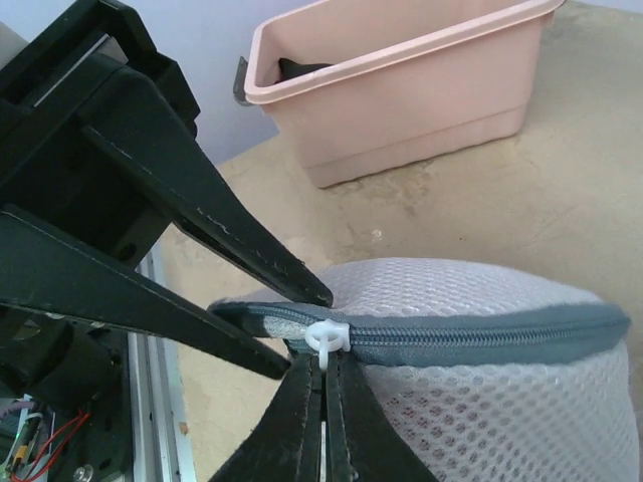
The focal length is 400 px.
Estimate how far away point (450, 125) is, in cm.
40.6
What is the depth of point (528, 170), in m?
0.395
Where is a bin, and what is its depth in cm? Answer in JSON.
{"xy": [429, 77], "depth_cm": 35.8}
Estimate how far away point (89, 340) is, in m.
0.351
